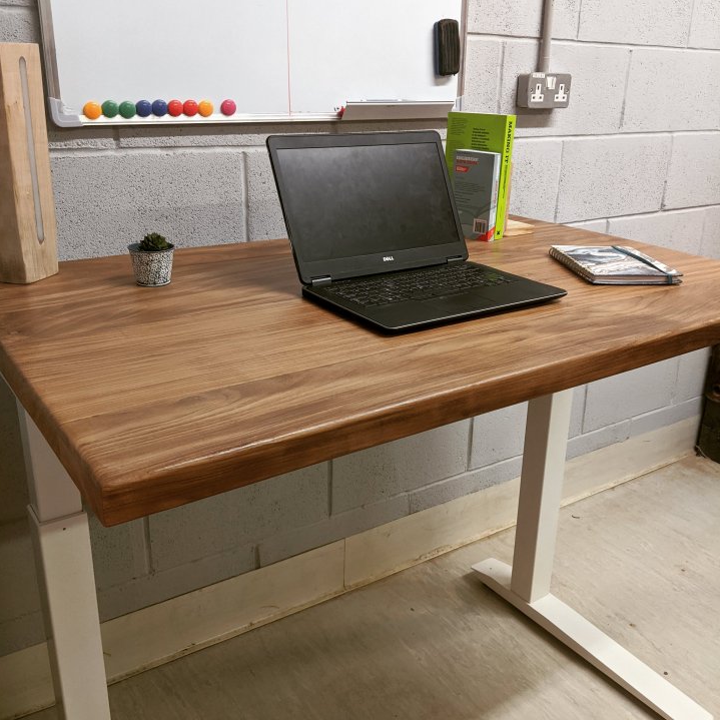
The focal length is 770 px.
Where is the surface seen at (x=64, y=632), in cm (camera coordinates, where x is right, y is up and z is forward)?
(-37, -35, 97)

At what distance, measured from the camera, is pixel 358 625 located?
1.73 m

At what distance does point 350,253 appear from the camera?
3.68 feet

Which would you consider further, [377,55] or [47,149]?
[377,55]

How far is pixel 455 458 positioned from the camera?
197 cm

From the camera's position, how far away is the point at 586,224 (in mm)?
2043

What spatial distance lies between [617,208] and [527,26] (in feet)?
1.93

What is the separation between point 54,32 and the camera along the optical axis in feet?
3.87

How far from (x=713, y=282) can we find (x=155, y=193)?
94 cm

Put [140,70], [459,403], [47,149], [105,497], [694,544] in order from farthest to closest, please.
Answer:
[694,544], [140,70], [47,149], [459,403], [105,497]

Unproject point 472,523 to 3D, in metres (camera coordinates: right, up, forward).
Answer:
(0.30, -0.44, 2.06)

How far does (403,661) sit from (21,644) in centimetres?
76

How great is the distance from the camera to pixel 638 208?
84.4 inches

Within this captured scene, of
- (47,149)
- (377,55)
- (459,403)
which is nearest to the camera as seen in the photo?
(459,403)

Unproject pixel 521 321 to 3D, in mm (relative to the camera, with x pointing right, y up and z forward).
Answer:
(204, 48, 967)

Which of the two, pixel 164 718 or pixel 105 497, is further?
pixel 164 718

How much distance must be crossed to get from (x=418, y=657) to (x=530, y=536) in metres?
0.36

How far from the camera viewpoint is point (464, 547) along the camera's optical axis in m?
2.04

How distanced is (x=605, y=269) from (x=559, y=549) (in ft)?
3.56

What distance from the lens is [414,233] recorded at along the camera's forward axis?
1193 millimetres

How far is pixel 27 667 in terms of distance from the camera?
148cm

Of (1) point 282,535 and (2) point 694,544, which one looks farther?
(2) point 694,544

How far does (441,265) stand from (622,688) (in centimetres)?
98
